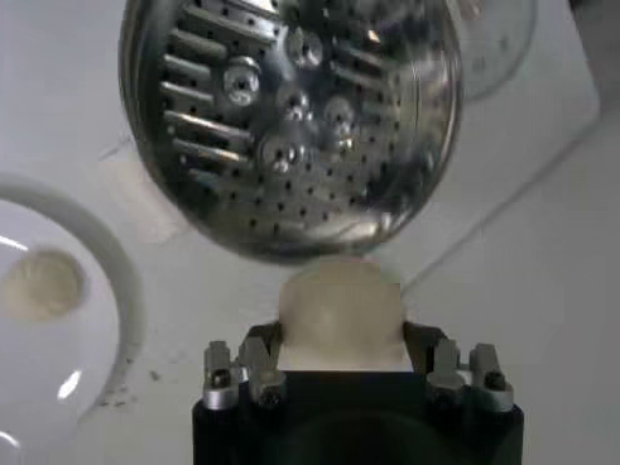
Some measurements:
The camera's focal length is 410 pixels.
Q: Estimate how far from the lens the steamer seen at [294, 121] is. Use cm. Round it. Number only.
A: 41
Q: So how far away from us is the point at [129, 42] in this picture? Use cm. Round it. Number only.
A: 31
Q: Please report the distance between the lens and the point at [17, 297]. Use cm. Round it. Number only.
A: 50
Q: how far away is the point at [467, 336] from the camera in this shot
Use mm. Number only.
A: 555
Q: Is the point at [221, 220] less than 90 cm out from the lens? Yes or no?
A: Yes
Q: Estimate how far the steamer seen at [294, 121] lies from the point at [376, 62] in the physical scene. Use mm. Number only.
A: 101
